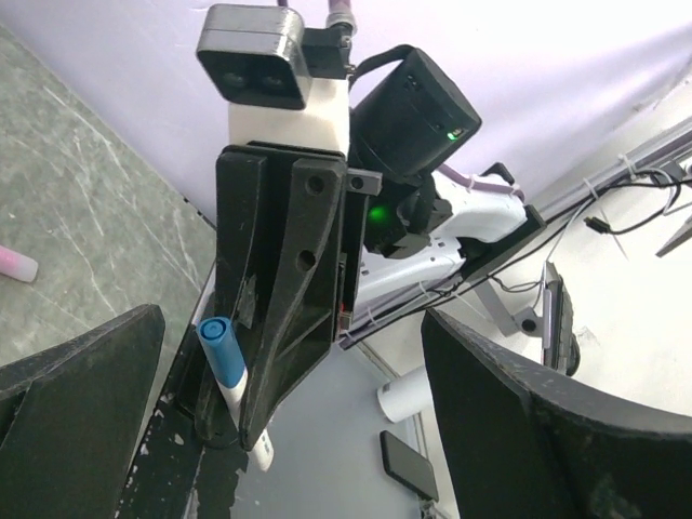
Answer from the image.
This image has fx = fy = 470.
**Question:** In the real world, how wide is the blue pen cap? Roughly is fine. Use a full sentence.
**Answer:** For the blue pen cap, the width is 12 mm.

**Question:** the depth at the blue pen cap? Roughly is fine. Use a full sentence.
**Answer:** In camera coordinates, the blue pen cap has a depth of 163 mm.

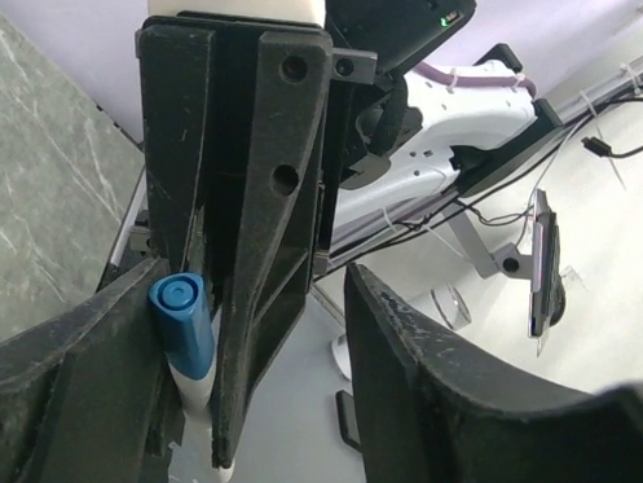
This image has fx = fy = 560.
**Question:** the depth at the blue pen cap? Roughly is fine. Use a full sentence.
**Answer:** In camera coordinates, the blue pen cap has a depth of 125 mm.

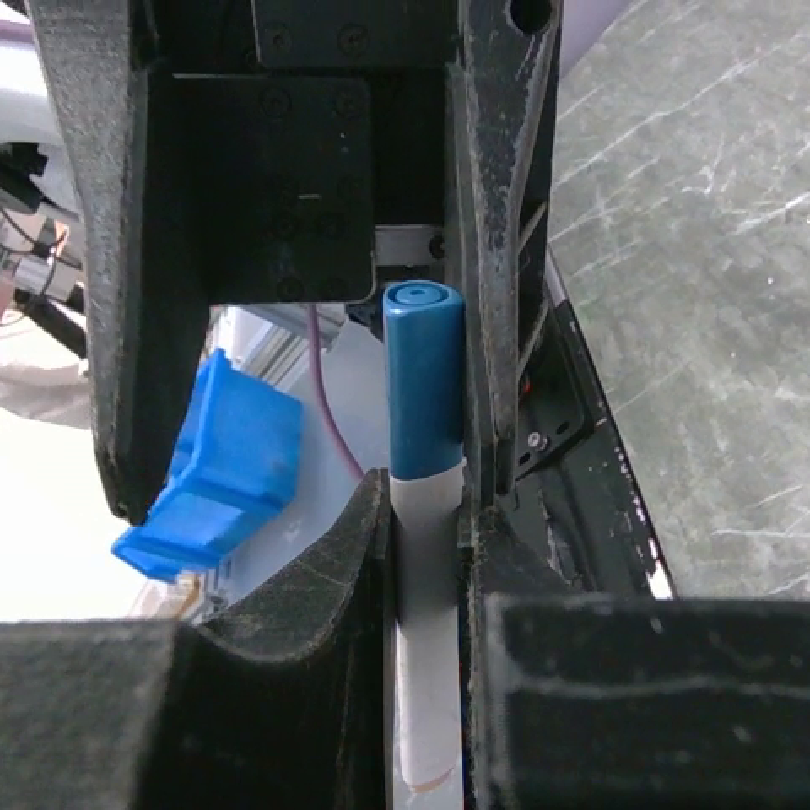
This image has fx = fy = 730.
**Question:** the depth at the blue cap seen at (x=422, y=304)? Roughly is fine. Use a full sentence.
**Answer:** In camera coordinates, the blue cap seen at (x=422, y=304) has a depth of 107 mm.

